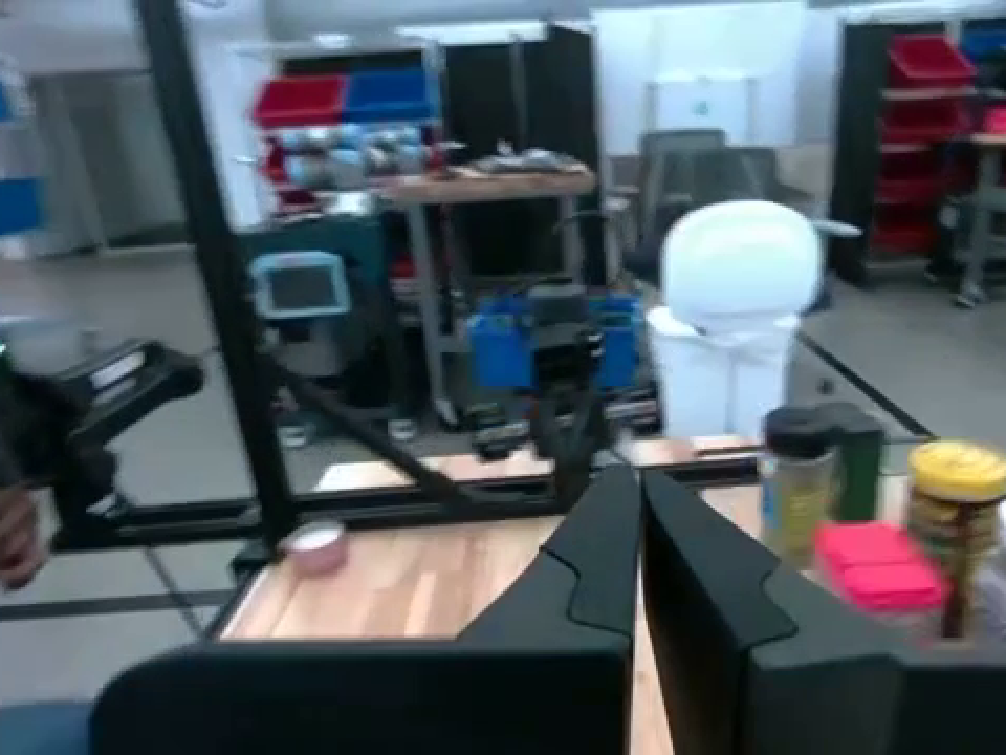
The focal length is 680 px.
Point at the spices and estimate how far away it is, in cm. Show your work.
Position in the image: (877, 567)
Endpoints: (816, 535), (941, 603)
Span in the image = sqrt((941 - 816)^2 + (603 - 535)^2) = 142 px
True span ≈ 6.8 cm
Depth = focal length * true span / span in the image = 680 * 6.8 / 142 = 32.6 cm
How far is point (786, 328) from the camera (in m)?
2.030
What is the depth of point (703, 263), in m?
1.844
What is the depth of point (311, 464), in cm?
262.7
